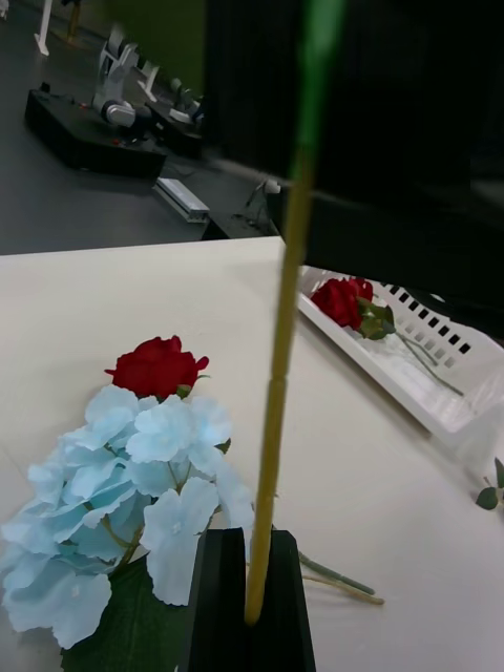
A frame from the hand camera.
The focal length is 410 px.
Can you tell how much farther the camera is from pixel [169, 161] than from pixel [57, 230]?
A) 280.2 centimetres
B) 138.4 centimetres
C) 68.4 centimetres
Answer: B
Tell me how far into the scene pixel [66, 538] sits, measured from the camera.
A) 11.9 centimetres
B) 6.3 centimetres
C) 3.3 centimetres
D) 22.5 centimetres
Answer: D
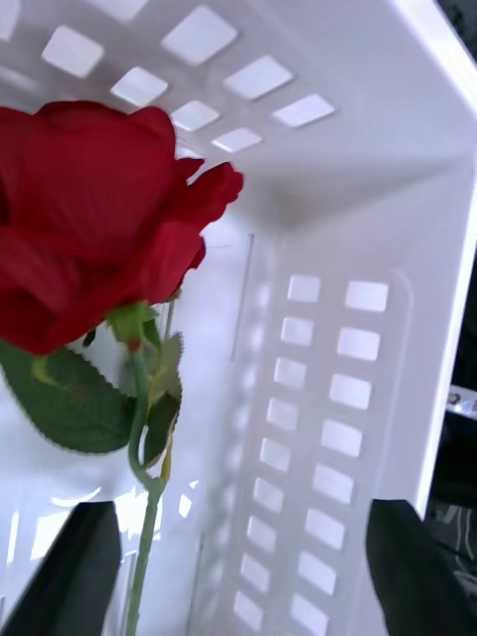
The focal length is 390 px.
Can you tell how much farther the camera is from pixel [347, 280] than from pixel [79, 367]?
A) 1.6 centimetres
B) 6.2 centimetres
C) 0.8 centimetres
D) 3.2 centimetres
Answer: B
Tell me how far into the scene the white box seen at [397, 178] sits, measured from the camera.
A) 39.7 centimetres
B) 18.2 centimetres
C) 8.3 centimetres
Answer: B
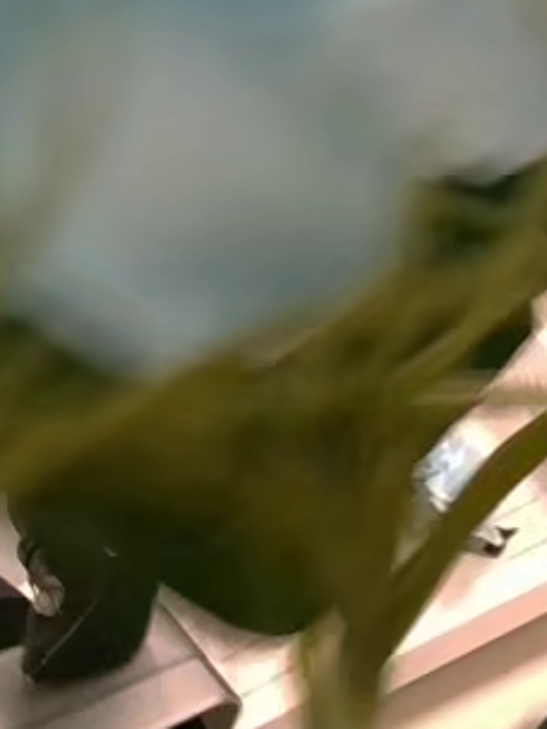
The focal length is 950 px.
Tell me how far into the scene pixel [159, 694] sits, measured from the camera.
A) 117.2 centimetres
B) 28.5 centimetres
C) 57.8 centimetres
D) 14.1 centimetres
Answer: D
